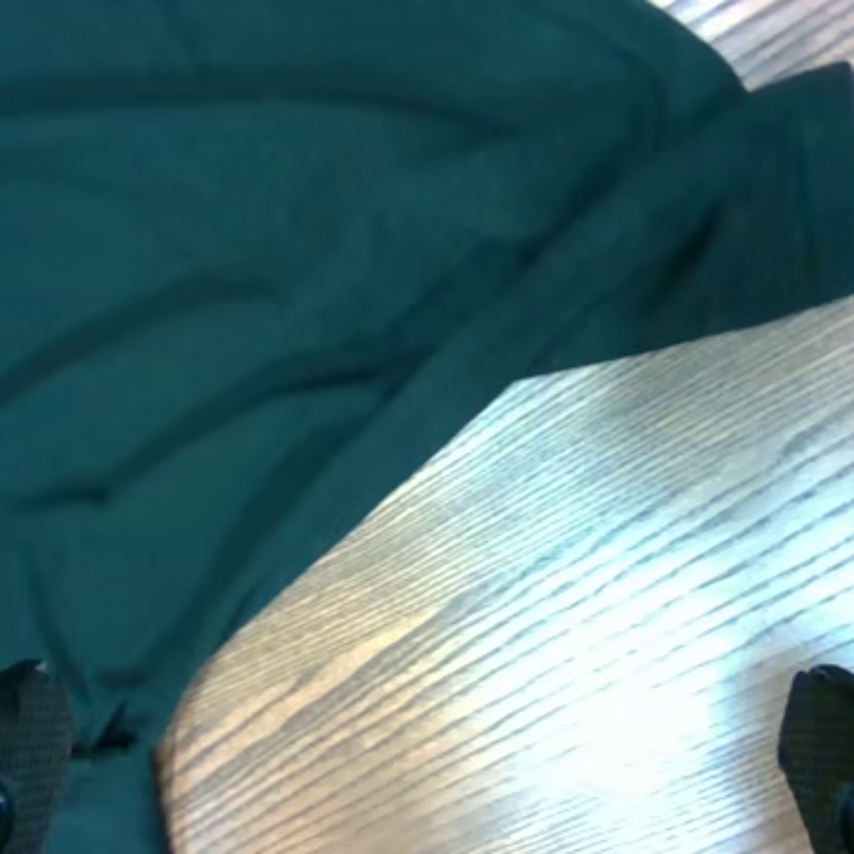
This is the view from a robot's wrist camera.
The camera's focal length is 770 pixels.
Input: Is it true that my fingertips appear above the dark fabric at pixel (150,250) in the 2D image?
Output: no
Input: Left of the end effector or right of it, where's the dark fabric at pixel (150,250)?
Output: left
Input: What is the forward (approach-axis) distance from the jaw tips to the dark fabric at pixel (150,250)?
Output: 23.5 centimetres
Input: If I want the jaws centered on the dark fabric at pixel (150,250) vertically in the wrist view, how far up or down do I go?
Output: 0.7 centimetres up
